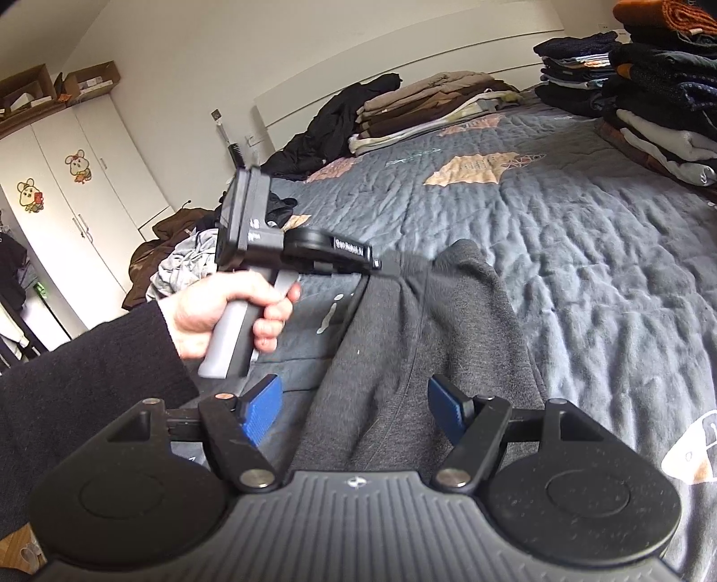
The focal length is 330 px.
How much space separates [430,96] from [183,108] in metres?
1.64

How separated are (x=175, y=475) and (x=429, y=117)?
4.344ft

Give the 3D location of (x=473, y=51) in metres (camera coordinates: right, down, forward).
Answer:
(0.558, -1.179, 1.170)

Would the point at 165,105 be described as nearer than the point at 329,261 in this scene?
No

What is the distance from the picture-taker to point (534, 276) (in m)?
0.31

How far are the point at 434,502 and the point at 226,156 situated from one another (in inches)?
89.49

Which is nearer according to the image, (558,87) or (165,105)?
(558,87)

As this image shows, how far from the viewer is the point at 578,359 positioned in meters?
0.22

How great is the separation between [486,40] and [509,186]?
1261 mm

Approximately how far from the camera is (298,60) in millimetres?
1433

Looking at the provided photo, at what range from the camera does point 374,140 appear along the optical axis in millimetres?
1165

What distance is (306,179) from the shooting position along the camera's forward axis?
1.27m

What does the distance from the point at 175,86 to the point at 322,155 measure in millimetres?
1375

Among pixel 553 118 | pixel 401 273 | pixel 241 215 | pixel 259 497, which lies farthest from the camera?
pixel 553 118

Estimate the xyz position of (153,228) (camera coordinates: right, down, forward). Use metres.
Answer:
(-0.862, -0.316, 1.221)

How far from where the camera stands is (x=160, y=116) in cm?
178.3

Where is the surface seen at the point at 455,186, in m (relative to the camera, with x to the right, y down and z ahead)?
(0.191, -0.222, 0.591)

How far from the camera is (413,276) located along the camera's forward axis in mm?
346

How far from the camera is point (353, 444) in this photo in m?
0.23

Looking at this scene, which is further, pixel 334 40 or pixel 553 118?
pixel 334 40

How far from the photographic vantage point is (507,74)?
3.889ft

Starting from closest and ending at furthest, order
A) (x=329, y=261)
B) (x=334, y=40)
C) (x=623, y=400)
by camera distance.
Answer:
1. (x=623, y=400)
2. (x=329, y=261)
3. (x=334, y=40)

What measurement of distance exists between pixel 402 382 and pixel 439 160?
688 millimetres
